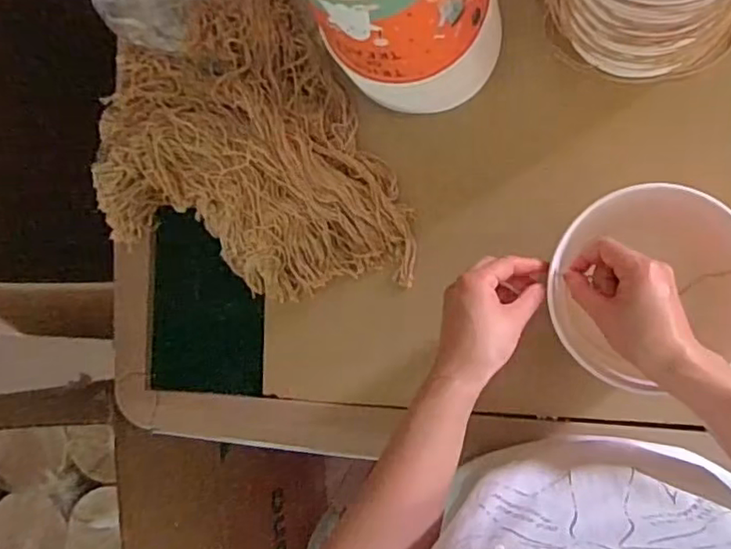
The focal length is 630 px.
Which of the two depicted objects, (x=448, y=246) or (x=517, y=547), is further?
(x=448, y=246)

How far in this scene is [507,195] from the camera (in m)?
0.653

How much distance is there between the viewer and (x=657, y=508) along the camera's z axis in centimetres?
39.0

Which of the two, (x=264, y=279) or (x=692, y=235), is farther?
(x=264, y=279)

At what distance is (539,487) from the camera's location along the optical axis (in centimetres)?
43.9

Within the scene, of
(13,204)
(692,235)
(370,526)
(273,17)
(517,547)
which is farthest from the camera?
(13,204)

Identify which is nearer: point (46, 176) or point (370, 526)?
point (370, 526)

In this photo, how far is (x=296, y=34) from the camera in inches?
26.75

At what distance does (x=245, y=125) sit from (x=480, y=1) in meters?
0.259

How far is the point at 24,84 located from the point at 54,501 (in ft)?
2.915

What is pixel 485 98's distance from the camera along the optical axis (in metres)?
0.661

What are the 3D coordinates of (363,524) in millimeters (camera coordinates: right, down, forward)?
(0, 176, 434)

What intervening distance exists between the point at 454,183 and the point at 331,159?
131mm

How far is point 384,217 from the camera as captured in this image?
25.98 inches

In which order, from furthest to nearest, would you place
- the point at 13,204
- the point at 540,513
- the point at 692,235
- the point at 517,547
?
the point at 13,204 → the point at 692,235 → the point at 540,513 → the point at 517,547

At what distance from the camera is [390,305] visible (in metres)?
0.669

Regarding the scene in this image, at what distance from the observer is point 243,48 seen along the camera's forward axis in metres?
0.680

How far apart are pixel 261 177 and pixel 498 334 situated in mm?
316

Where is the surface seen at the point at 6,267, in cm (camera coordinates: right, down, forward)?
(-80.7, -1.0, 154.3)

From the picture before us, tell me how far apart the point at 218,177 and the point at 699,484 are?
52.1cm

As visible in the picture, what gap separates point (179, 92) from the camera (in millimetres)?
710

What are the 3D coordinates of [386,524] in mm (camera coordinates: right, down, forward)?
(16, 176, 431)

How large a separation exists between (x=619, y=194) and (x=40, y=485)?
1.134 m
